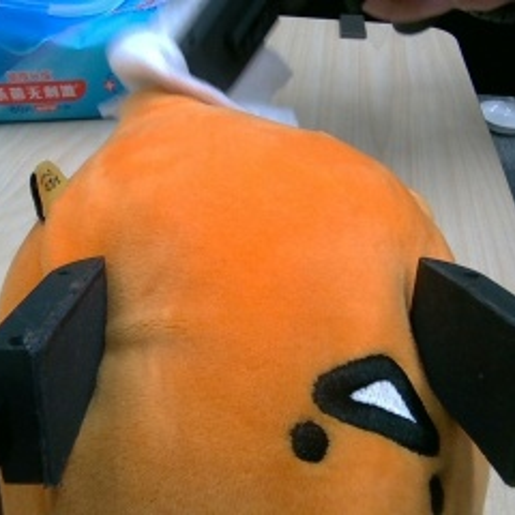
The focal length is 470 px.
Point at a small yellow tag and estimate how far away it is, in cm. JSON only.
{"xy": [50, 181], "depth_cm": 10.6}
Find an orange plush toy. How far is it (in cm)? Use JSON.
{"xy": [267, 413], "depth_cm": 7.5}
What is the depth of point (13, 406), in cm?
6.1
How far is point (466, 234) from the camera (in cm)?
22.3
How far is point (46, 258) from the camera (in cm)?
9.5
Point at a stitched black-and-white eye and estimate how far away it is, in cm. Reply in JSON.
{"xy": [365, 395], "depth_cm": 7.5}
